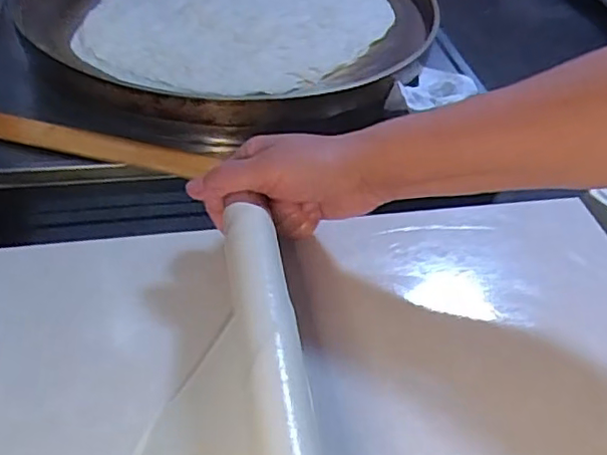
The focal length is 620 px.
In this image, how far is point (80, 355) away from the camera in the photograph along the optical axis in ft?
1.281

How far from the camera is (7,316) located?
1.338 feet

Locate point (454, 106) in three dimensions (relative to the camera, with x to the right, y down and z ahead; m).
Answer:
(0.098, -0.078, 0.393)

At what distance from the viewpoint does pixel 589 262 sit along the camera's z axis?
0.487 metres

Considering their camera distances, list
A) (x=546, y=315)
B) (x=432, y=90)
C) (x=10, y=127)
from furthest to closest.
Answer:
(x=432, y=90) → (x=10, y=127) → (x=546, y=315)

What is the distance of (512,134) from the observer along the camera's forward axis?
376 mm

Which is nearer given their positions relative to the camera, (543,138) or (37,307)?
(543,138)

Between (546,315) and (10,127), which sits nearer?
(546,315)

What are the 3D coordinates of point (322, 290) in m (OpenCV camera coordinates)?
(0.014, 0.045, 0.443)

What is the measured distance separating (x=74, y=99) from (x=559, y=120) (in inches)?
21.84

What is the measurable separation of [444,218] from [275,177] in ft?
0.574

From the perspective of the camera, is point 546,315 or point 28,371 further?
point 546,315

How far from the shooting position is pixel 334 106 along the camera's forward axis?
70.8 centimetres

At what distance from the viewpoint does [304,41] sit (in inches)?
31.62

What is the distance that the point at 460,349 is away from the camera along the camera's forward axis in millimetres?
429

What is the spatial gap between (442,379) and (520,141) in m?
0.161

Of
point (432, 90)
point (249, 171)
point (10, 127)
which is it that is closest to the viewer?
point (249, 171)

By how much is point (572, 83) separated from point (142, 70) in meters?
0.511

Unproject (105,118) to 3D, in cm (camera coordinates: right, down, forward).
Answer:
(-23.0, -12.8, 72.3)

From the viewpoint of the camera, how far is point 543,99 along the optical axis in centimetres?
37.6

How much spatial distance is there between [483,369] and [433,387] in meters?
0.041

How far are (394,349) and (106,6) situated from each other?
636 millimetres

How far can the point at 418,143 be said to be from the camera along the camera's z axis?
0.392 metres
